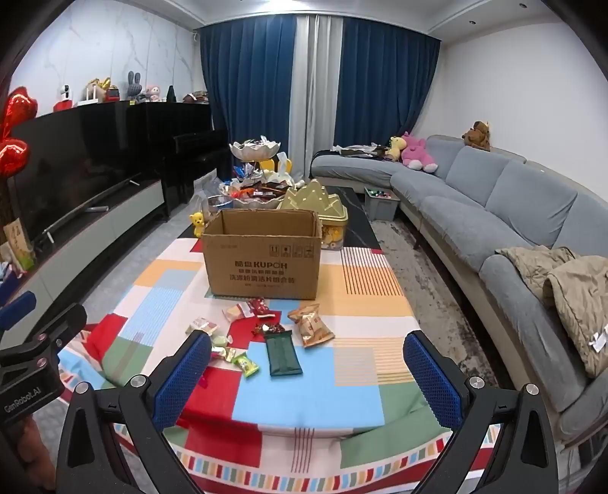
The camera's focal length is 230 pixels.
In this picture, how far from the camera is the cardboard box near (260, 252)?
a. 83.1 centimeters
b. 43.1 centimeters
b.

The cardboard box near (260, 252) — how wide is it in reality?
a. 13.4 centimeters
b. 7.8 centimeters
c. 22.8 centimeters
c.

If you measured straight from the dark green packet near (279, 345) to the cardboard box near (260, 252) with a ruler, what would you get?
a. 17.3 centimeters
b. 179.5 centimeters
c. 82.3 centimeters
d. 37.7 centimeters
a.

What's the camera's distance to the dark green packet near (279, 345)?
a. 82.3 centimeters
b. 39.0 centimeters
b.

